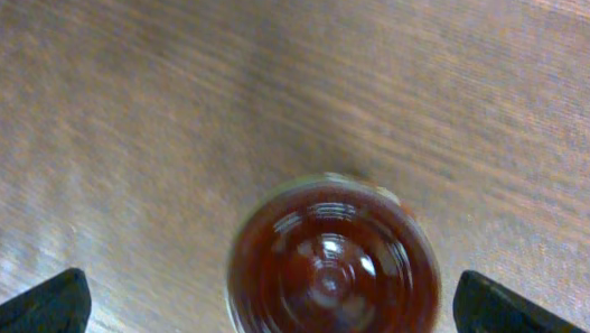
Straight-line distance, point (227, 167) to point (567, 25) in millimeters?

188 millimeters

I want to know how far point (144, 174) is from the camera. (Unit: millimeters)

204 millimeters

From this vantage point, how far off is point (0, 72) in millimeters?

217 millimeters

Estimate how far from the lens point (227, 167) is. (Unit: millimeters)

199 millimeters

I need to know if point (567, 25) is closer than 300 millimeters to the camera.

yes

